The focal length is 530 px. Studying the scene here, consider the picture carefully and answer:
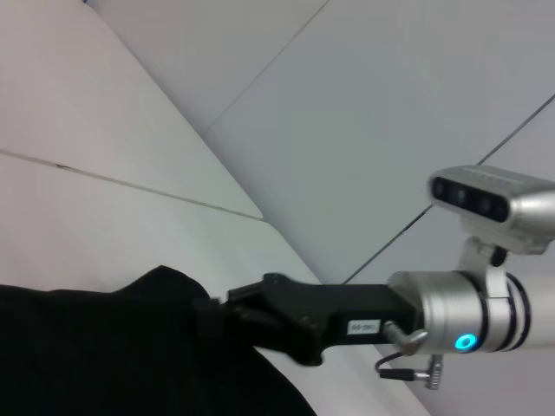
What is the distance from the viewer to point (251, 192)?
911 millimetres

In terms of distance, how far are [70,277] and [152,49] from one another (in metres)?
0.76

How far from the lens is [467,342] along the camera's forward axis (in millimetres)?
370

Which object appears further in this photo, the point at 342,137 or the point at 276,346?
the point at 342,137

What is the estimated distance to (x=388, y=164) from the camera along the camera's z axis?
2.713 ft

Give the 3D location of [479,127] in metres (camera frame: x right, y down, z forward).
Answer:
(0.306, -0.122, 0.782)

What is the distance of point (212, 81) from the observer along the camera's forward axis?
955 mm

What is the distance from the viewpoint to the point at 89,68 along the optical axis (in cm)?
73.6

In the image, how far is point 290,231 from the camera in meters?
0.88

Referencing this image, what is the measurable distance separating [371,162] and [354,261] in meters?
0.16

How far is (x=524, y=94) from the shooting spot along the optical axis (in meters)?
0.76

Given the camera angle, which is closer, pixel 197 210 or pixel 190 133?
pixel 197 210

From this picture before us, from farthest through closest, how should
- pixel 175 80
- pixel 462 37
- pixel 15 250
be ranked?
pixel 175 80
pixel 462 37
pixel 15 250

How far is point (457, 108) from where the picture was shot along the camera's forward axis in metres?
0.80

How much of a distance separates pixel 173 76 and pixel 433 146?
1.607ft

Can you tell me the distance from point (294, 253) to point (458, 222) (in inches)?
9.89

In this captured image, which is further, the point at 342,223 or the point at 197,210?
the point at 342,223

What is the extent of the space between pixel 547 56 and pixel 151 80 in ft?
2.16

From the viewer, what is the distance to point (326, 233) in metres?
0.85

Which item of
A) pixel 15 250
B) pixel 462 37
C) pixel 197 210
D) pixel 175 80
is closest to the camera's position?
pixel 15 250

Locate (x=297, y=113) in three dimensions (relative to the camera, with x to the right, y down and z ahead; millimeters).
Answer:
(43, -165, 890)

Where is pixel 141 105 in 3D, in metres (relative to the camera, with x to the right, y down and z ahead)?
(-0.196, -0.160, 0.802)

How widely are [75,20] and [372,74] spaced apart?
498mm
